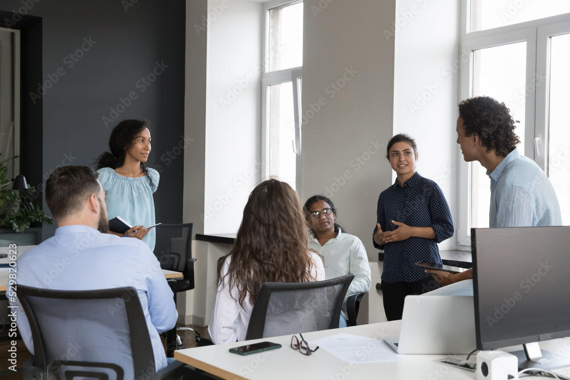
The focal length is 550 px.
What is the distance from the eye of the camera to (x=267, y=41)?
17.5ft

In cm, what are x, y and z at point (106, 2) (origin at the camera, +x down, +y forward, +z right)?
(-163, 477, -155)

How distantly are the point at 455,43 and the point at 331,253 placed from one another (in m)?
1.77

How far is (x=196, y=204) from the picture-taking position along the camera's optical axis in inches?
203

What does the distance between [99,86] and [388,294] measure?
3.11 meters

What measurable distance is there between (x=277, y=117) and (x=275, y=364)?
13.2ft

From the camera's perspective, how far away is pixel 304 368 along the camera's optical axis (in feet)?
4.40

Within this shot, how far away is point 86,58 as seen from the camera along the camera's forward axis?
4.65 meters

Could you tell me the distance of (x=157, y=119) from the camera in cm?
512

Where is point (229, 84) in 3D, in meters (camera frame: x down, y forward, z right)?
(-1.00, 5.19, -0.53)

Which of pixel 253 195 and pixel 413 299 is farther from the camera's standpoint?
pixel 253 195

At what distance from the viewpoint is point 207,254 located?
4965 mm

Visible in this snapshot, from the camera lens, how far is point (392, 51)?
11.7 feet

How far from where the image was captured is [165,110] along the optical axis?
5.19 m

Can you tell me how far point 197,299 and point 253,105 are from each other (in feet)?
6.32

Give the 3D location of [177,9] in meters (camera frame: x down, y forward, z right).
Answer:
(-1.72, 5.25, -1.03)

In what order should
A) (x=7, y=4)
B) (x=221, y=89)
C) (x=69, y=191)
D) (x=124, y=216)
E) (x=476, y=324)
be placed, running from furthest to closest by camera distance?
(x=221, y=89) → (x=7, y=4) → (x=124, y=216) → (x=69, y=191) → (x=476, y=324)

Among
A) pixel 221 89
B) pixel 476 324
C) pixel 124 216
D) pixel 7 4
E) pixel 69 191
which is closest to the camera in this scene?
pixel 476 324

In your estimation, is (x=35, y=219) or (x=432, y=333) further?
(x=35, y=219)

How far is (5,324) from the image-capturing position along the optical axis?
4.50 meters

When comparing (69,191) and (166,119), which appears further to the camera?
(166,119)

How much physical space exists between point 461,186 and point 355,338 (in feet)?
7.70

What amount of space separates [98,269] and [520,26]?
9.62ft
